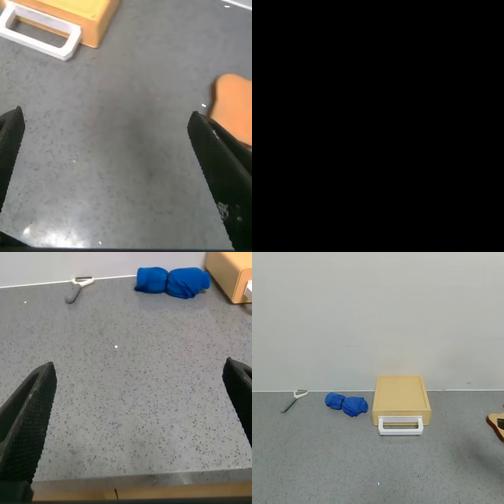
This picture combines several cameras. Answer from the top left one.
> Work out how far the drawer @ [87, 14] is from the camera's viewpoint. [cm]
That's 35.3 cm.
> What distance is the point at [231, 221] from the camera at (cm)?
That's 9.4 cm.
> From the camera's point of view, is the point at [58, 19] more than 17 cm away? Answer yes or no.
Yes
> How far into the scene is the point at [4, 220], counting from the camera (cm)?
The depth is 33.0 cm.
